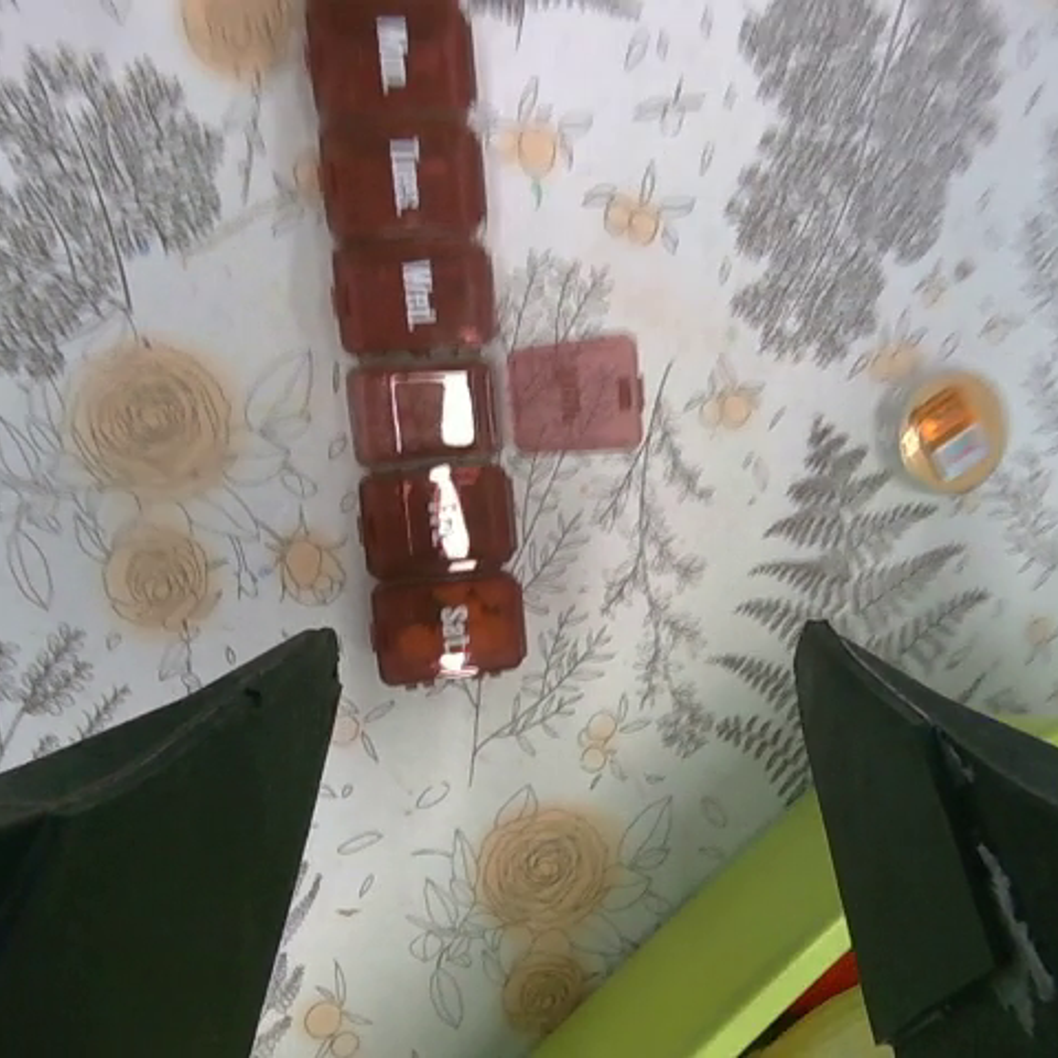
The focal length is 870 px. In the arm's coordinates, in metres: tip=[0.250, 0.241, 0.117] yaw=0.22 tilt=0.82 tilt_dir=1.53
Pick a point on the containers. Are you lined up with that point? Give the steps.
Containers: pixel (417, 331)
Where the gripper would land if lowered straight down: (491, 584)
Error right in the picture ≈ -0.018 m
Error up in the picture ≈ 0.065 m
Picture right, in the arm's axes = (cos(yaw), sin(yaw)) = (cos(0.22), sin(0.22)) = (0.976, 0.218)
Picture up, in the arm's axes = (-sin(yaw), cos(yaw)) = (-0.218, 0.976)
Move = error right * picture right + error up * picture up = -0.018 * (0.976, 0.218) + 0.065 * (-0.218, 0.976) = (-0.032, 0.060) m
New position = tip + move = (0.250, 0.241) + (-0.032, 0.060) = (0.218, 0.301) m
Length of the move = sqrt((-0.032)^2 + 0.060^2) = 0.068 m
Lined up (within 0.02 m)? 0.068 >= 0.02, so no
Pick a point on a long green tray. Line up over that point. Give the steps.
Long green tray: pixel (754, 970)
Where the gripper would land if lowered straight down: (491, 584)
Error right in the picture ≈ 0.055 m
Error up in the picture ≈ -0.090 m
Picture right, in the arm's axes = (cos(yaw), sin(yaw)) = (cos(0.22), sin(0.22)) = (0.976, 0.218)
Picture up, in the arm's axes = (-sin(yaw), cos(yaw)) = (-0.218, 0.976)
Move = error right * picture right + error up * picture up = 0.055 * (0.976, 0.218) + (-0.090) * (-0.218, 0.976) = (0.073, -0.076) m
New position = tip + move = (0.250, 0.241) + (0.073, -0.076) = (0.323, 0.165) m
Length of the move = sqrt(0.073^2 + (-0.076)^2) = 0.105 m
Lined up already (within 0.02 m)? 0.105 >= 0.02, so no
